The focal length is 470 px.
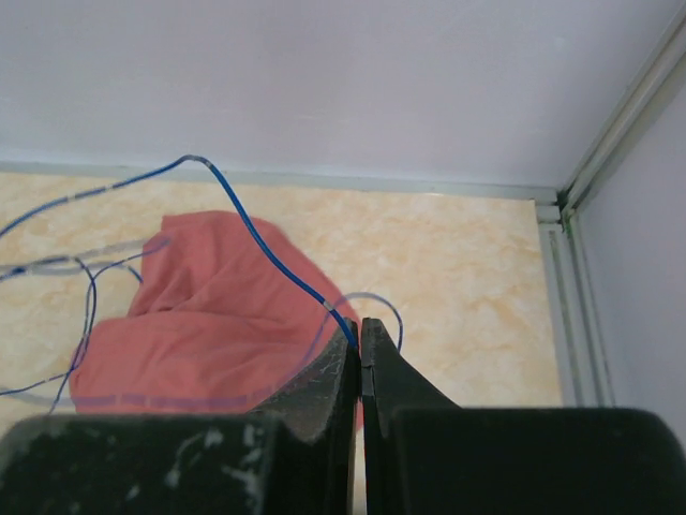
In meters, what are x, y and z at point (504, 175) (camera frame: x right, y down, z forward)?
(0.224, -0.114, 0.629)

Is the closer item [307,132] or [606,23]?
[606,23]

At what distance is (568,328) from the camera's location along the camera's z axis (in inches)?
21.08

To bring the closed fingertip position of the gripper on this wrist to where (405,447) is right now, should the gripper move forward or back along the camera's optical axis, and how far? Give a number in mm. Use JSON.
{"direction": "back", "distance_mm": 115}

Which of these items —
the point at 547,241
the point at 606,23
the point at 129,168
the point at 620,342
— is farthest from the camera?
the point at 129,168

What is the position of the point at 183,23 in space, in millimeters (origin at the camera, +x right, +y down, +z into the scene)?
(-158, -233, 471)

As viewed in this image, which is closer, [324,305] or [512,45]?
[512,45]

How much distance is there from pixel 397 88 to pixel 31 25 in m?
0.38

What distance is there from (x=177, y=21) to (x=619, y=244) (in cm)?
54.6

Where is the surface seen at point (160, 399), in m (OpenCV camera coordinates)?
(-0.170, 0.133, 0.443)

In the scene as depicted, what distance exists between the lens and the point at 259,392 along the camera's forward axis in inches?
17.89

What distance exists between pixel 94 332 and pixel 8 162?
1.121 ft

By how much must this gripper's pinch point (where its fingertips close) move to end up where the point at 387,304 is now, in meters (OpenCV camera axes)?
(0.047, 0.034, 0.399)

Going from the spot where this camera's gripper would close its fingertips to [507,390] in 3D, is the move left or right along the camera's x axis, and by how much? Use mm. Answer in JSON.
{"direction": "right", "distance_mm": 175}

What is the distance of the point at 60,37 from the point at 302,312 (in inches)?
15.14

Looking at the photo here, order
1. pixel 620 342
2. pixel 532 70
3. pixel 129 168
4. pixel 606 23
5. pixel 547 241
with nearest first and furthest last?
pixel 606 23, pixel 532 70, pixel 620 342, pixel 547 241, pixel 129 168

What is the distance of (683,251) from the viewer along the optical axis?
1.390 feet

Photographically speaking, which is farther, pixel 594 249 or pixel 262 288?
pixel 594 249

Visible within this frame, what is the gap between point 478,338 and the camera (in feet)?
1.72

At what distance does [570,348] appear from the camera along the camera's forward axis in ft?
1.72

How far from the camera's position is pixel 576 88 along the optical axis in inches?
19.42

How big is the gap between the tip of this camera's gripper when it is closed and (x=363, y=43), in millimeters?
403

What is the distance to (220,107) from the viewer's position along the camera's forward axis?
0.57 m

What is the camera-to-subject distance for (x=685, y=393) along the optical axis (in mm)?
408

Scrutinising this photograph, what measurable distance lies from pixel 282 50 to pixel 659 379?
51.5 centimetres

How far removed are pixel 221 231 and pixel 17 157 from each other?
324 millimetres

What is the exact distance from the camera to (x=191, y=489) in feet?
0.10
